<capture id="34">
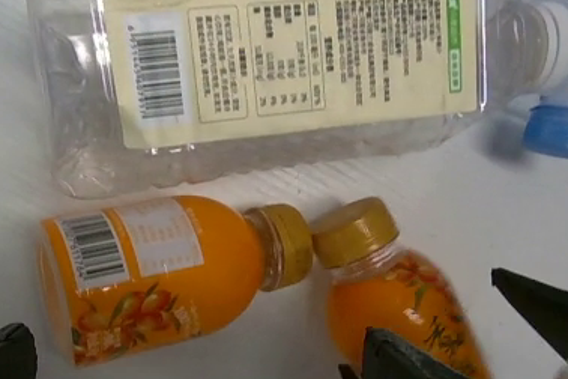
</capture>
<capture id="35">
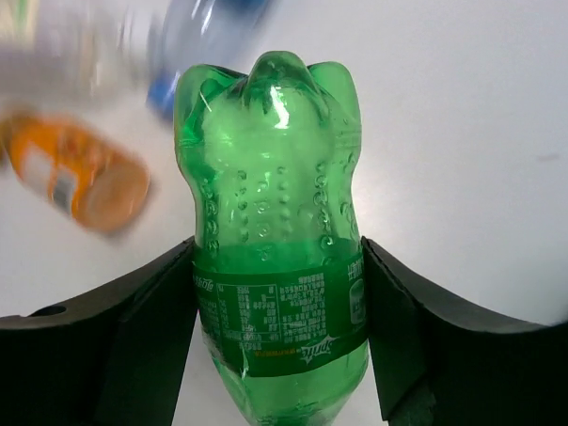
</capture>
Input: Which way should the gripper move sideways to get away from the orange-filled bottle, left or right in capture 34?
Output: right
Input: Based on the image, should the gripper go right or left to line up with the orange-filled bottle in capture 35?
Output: left
